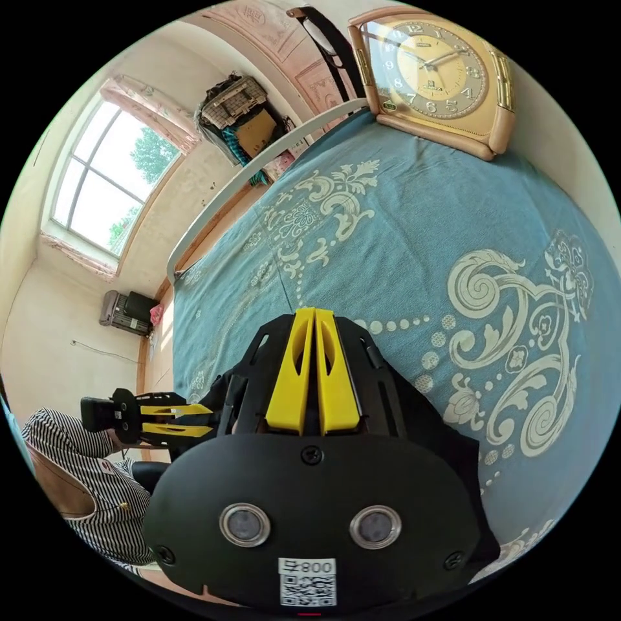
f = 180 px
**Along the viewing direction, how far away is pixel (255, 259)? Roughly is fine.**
0.4 m

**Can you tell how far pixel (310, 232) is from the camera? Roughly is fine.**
0.3 m

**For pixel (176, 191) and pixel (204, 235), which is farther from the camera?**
Pixel (204, 235)

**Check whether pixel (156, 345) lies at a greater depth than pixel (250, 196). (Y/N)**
Y

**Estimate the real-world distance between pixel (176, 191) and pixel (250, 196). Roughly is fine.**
1.2 m

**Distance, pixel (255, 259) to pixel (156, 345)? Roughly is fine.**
3.4 m

